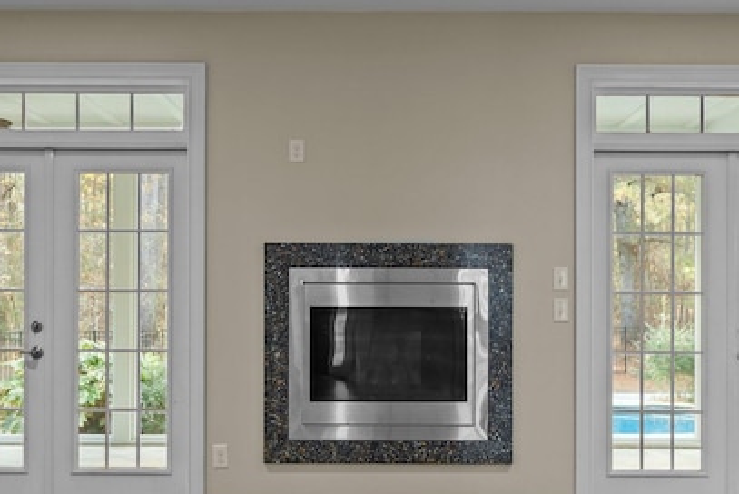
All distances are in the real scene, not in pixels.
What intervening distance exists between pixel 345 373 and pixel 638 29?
2331mm

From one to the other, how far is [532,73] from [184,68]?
1793 mm

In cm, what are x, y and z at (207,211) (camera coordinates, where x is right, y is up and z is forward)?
(-83, 18, 436)

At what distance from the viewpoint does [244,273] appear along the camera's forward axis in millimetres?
4346

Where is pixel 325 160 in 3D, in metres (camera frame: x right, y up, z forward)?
(-0.22, 0.44, 4.37)

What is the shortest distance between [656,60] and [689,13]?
0.29m

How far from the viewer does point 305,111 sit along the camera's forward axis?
14.4ft

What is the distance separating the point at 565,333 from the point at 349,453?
1275 mm

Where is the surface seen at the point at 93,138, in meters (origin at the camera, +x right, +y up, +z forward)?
(-1.42, 0.55, 4.41)

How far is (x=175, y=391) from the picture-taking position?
4.37 m

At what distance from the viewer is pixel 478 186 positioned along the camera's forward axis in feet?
14.3

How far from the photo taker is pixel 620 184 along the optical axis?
14.4 feet

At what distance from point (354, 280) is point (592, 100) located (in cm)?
154

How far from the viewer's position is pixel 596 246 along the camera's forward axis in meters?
4.35

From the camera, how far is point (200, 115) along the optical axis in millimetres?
4366

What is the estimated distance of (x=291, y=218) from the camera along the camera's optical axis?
4.36 meters

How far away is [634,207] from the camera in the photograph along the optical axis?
4.38 meters

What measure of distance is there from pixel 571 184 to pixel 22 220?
2.86 meters
